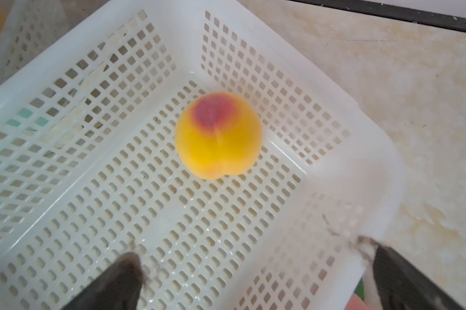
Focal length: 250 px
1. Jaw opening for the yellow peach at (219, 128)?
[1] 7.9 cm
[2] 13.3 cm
[1]
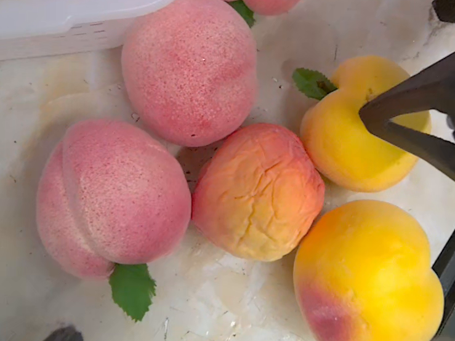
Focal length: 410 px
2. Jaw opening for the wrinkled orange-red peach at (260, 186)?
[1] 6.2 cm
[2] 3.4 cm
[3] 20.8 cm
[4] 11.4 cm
[1]
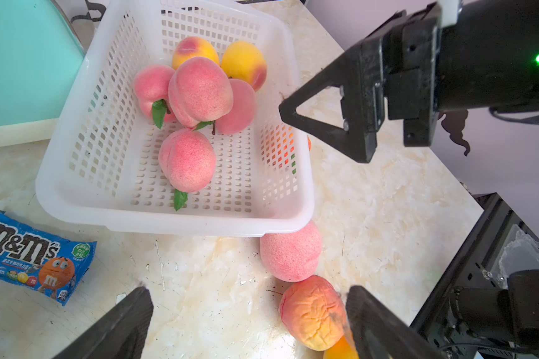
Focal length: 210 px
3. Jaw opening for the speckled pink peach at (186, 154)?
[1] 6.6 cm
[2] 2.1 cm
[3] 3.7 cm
[1]
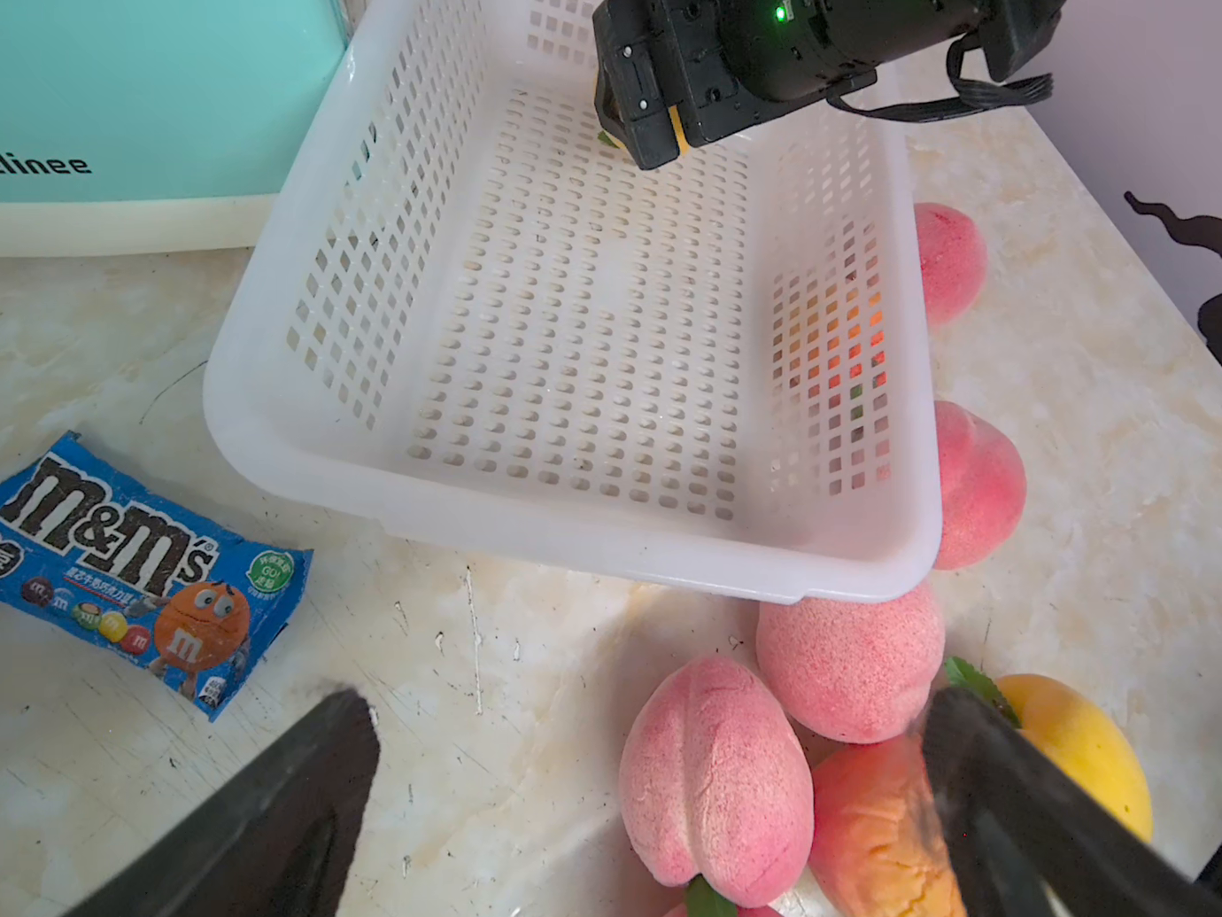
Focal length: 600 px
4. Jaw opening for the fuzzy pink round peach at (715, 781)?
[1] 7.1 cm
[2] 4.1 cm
[1]
